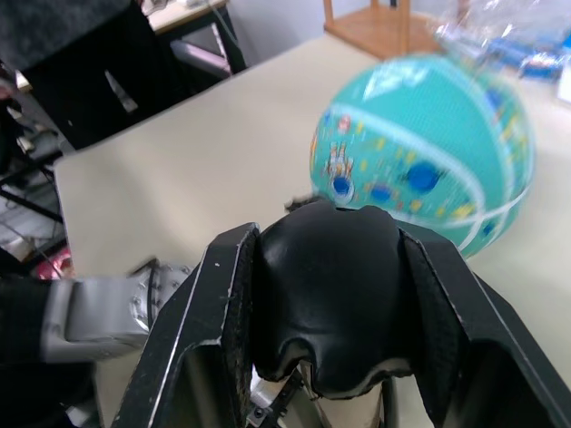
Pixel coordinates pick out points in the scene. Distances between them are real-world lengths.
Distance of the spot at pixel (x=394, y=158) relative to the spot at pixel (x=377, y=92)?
About 0.052 m.
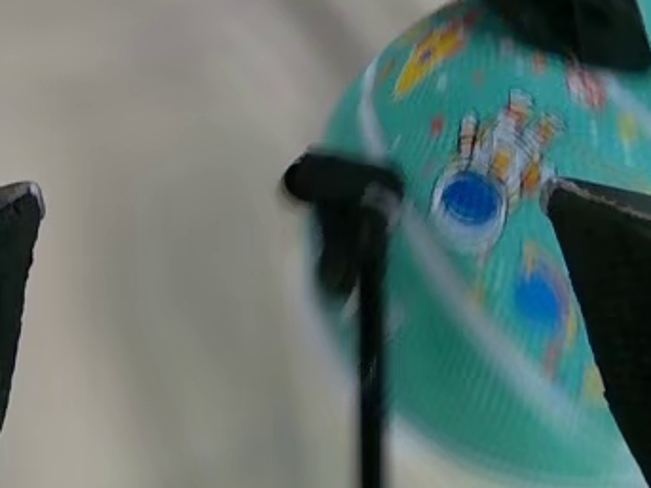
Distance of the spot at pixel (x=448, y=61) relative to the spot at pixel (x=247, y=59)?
About 0.166 m.
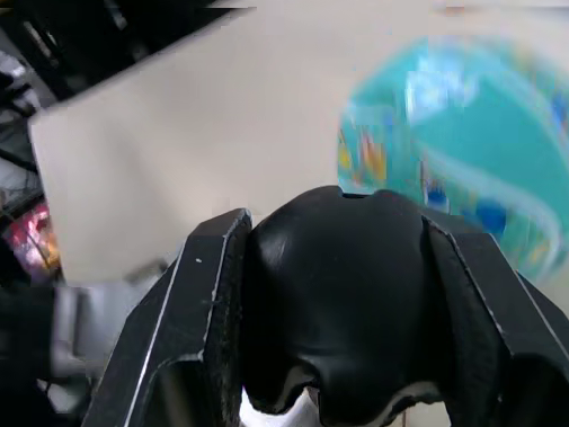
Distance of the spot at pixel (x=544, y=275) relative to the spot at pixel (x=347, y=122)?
About 0.163 m.
